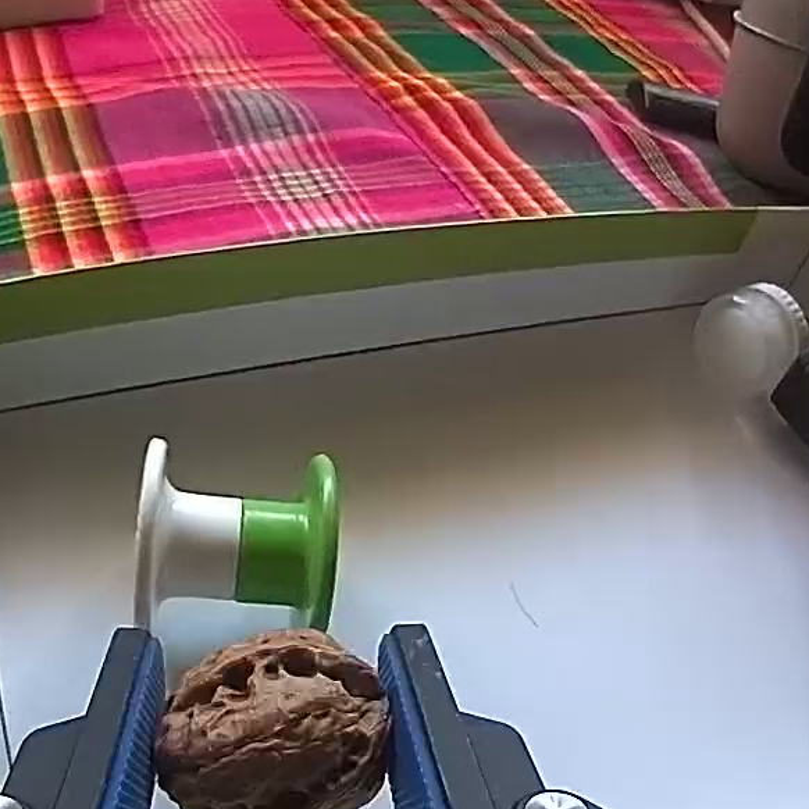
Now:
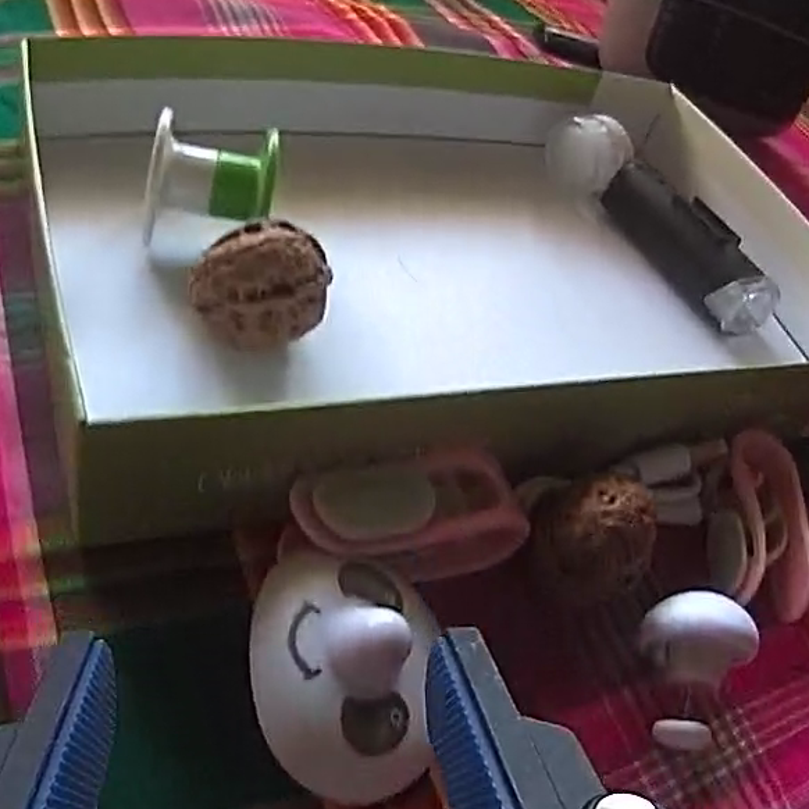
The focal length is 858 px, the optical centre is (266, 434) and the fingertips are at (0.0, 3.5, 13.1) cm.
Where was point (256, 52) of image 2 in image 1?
[290, 258]
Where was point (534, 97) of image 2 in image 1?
[673, 255]
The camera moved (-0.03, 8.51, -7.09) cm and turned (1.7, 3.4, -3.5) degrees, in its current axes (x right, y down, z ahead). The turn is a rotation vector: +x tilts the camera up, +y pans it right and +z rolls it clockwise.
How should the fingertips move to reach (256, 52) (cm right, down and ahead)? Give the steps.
In image 1: (290, 258)
Lens distortion: too large to triangulate
Estimated depth ≈ 23.9 cm
Right of the camera ≈ -0.3 cm
Down from the camera ≈ -11.4 cm
Offset = (right, down, depth) − fingertips = (-0.3, -11.4, 23.9) − (0.0, 3.5, 13.1) = (-0.3, -14.9, 10.8) cm
Between the fingers? no
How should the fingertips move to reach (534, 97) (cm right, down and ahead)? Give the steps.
In image 1: (673, 255)
Lens distortion: too large to triangulate
Estimated depth ≈ 27.6 cm
Right of the camera ≈ 9.5 cm
Down from the camera ≈ -11.9 cm
Offset = (right, down, depth) − fingertips = (9.5, -11.9, 27.6) − (0.0, 3.5, 13.1) = (9.5, -15.4, 14.5) cm
Between the fingers? no
